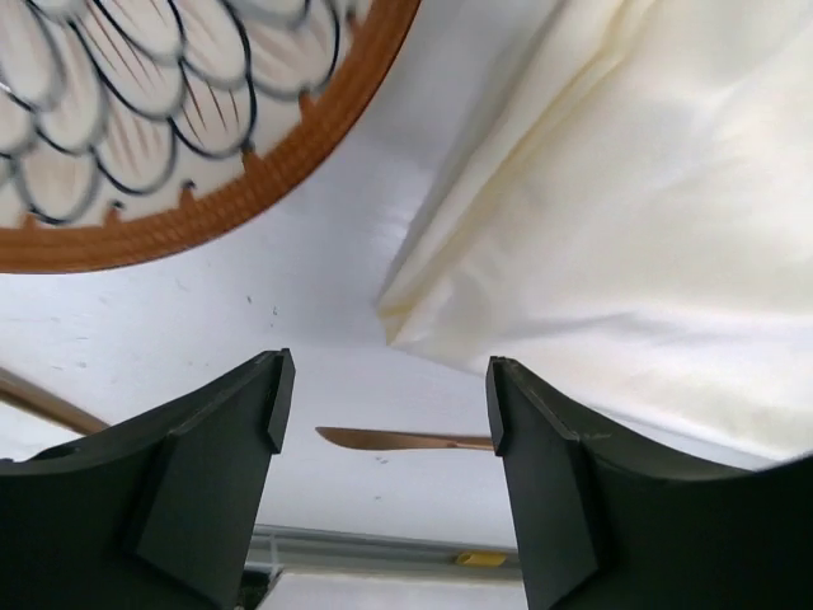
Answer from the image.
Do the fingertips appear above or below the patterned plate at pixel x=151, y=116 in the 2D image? The fingertips appear below the patterned plate at pixel x=151, y=116 in the 2D image.
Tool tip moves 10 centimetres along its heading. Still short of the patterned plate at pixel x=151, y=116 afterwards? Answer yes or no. No.
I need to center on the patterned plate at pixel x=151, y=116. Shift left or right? Left, no doubt.
